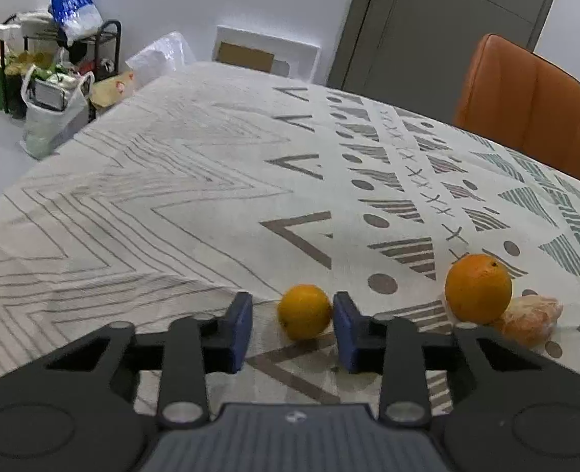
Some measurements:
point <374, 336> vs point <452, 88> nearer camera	point <374, 336>
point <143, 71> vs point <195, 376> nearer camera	point <195, 376>
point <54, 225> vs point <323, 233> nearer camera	point <54, 225>
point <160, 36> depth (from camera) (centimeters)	147.3
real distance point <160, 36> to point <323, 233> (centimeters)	165.0
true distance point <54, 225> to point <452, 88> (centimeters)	174.8
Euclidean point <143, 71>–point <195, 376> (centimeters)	157.0
